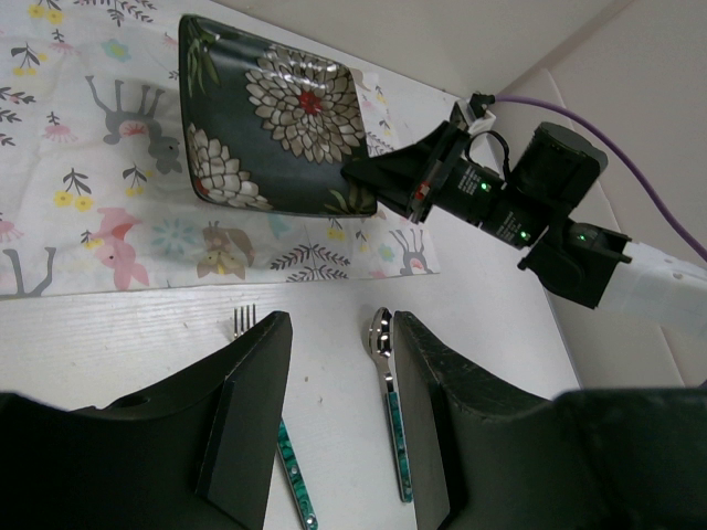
> Are my fingertips within 20 inches of the animal-and-leaf patterned cloth @ [102, 212]? Return a boolean.
True
> Are my fingertips within 31 inches of the plate @ [273, 124]? Return a boolean.
True
> Are my fingertips within 20 inches of the fork @ [244, 314]? Return a boolean.
True
